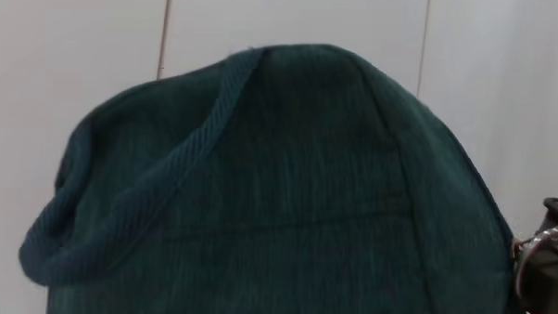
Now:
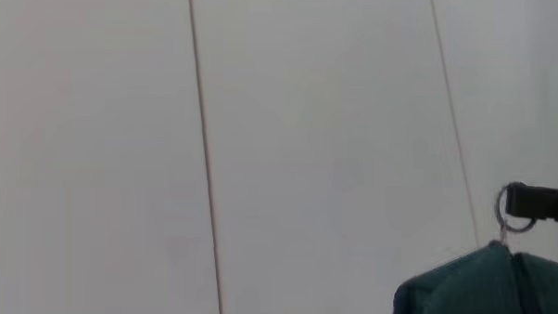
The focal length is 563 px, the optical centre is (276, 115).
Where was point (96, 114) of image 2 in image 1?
out of view
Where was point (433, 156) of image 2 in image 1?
[393, 73]
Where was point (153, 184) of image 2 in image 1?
[108, 11]
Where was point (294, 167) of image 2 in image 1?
[256, 41]
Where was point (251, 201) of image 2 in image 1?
[205, 60]
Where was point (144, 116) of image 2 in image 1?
out of view
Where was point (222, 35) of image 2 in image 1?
out of view
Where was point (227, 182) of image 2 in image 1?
[185, 34]
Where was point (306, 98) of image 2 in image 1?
out of view
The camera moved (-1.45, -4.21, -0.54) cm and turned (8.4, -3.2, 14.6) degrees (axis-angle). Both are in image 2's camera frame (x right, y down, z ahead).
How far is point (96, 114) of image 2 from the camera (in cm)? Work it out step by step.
Match in image 1: out of view, so can't triangulate
Depth by eye: about 47.7 cm
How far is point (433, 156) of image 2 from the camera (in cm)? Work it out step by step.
Match in image 1: (393, 73)
Lens distortion: small
Corrected for the turn = (393, 73) rotated by (-8.4, 3.2, -14.6) degrees = (421, 122)
Shift in y = 122 - 156 = -34 px
Pixels from centre = 122 - 115 = 7 px
Depth = (focal length * move down - pixels from centre * move ahead) / shift = (563 * (-4.21) - 7 * (-0.54)) / (-34) = (-2370.23 - (-3.78)) / (-34) = -2366.45 / (-34) = 69.6 cm
